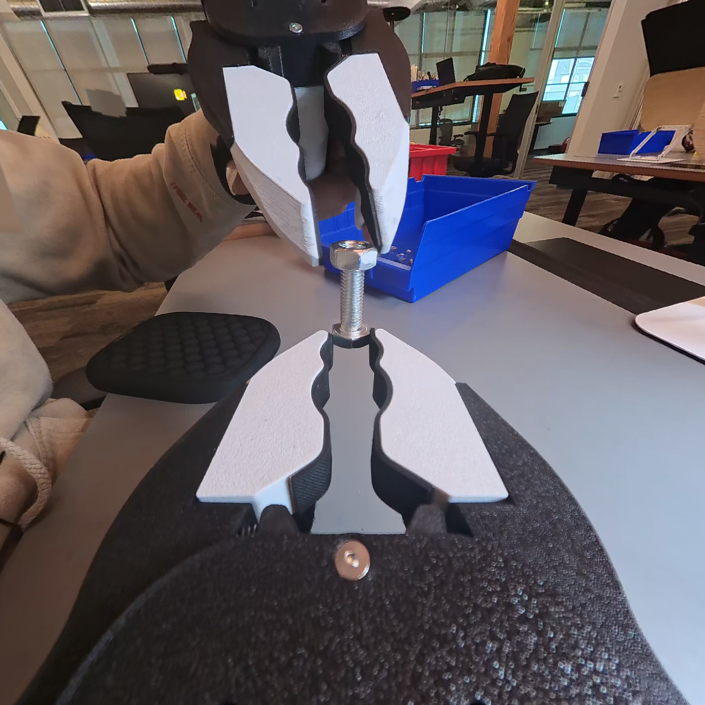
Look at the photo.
Question: Find the depth of the hex nut at (353, 256). Report lengths in mm.
Answer: 109 mm

Question: Next: depth of the blue bin at (477, 244) minus depth of the silver bolt at (351, 301). Report lengths in mm.
Answer: 299 mm

Question: Is the distance from the camera to the grey table at (496, 362) smaller than the distance from the camera to the spot at pixel (529, 2)? (yes/no)
Answer: yes

Question: What depth does the camera see the black chair armrest at (183, 354) at? Report lengths in mm.
Answer: 290 mm

Question: Give me the range from the camera to the spot at pixel (371, 380). Report lengths in mm.
Answer: 273 mm

